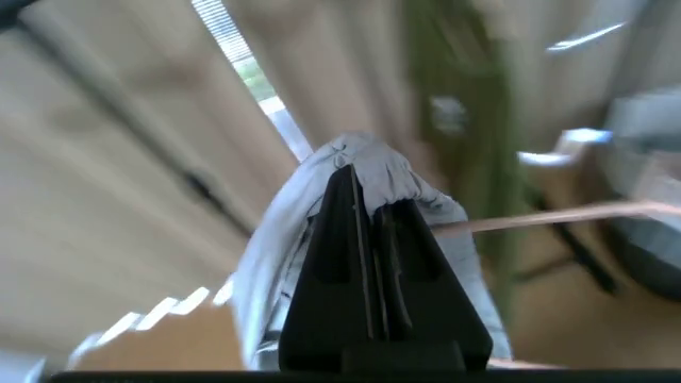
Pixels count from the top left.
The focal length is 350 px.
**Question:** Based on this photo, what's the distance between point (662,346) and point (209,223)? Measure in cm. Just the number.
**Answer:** 123.7

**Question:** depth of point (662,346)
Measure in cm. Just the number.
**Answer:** 85.8

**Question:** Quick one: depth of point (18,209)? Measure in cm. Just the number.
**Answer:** 77.1

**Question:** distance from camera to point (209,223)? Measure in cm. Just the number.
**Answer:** 100.9

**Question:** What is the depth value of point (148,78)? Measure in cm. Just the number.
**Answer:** 61.9

